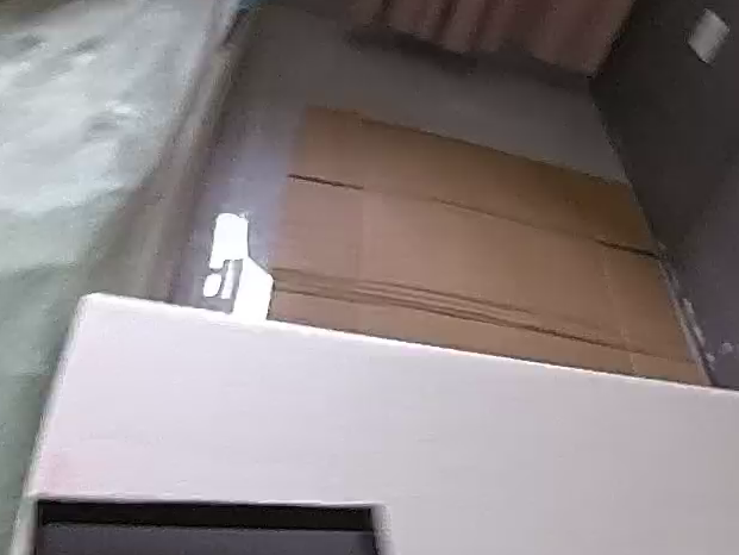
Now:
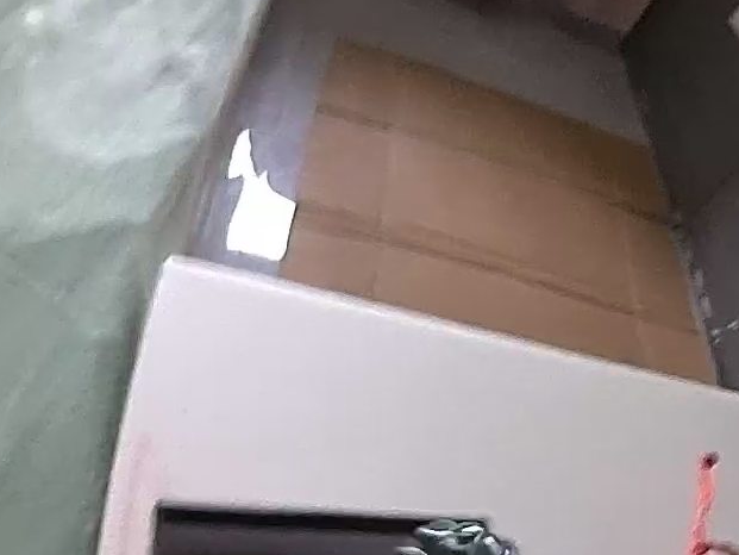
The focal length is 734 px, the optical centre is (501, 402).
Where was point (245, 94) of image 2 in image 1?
[215, 168]
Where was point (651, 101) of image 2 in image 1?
[625, 137]
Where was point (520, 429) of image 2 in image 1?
[453, 433]
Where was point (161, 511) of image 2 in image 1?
[42, 508]
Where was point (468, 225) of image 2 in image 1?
[448, 276]
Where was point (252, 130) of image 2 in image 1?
[228, 204]
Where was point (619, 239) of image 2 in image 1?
[604, 275]
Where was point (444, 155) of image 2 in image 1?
[419, 210]
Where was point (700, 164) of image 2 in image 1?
[678, 192]
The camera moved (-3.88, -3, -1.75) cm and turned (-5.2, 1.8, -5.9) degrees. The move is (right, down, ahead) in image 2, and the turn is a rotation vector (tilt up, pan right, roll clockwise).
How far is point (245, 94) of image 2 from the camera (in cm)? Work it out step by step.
Match in image 1: (215, 168)
Lens distortion: too large to triangulate
Estimated depth: about 100.9 cm
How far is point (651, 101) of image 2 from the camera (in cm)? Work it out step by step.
Match in image 1: (625, 137)
Lens distortion: too large to triangulate
Estimated depth: about 147.1 cm
